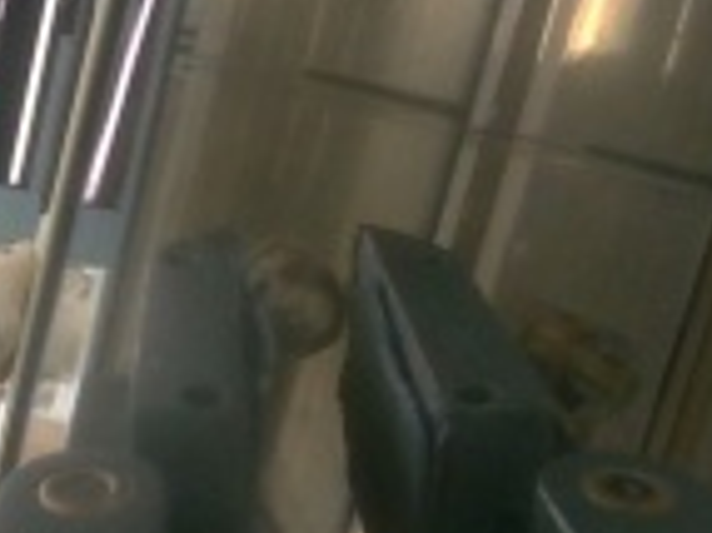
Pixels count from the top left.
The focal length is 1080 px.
what's the real distance the surface at (107,475) to the surface at (37,2)
1708 millimetres.
what's the real distance the surface at (609,485) to the surface at (141,500)
30 millimetres.
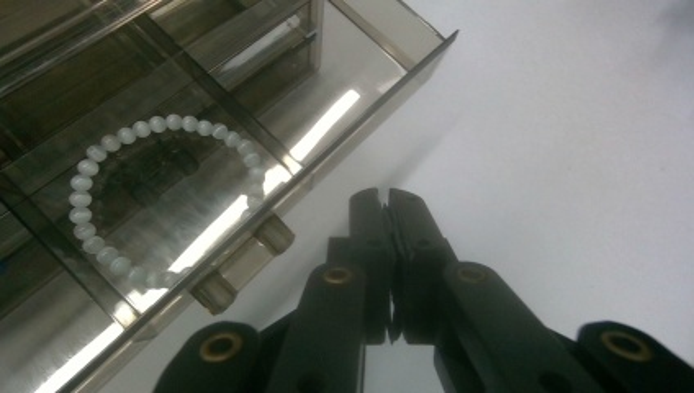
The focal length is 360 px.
what's the real distance the surface at (635,117) to the surface at (634,125)
8 millimetres.
what's the real distance the surface at (254,18) to the surface at (539,35)
226 millimetres.
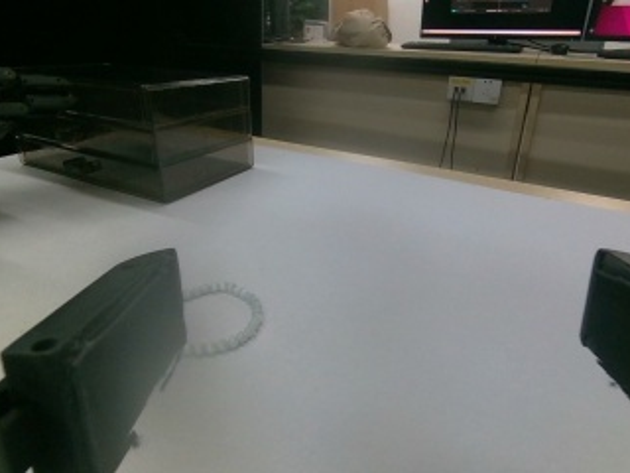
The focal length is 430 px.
what's the real distance the surface at (325,89) to the surface at (434,142)
468 millimetres.
what's the real distance the surface at (380,219) to the surface at (329,95)
1380 millimetres.
